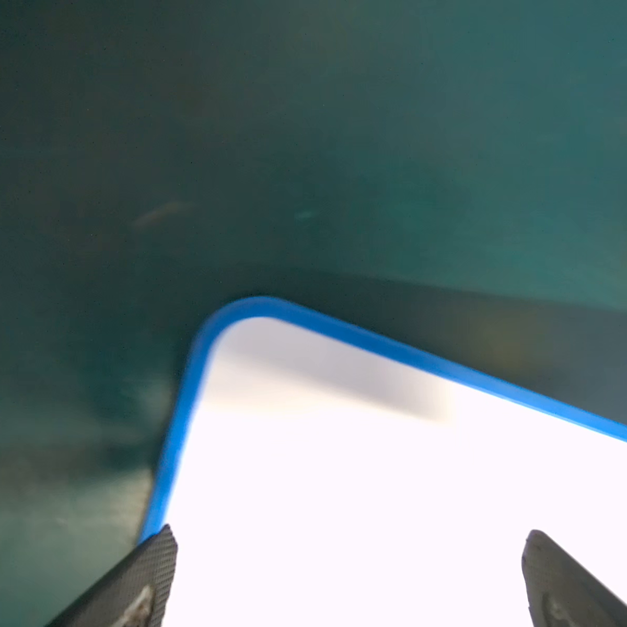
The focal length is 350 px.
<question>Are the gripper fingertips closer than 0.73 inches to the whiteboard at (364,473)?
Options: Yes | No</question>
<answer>No</answer>
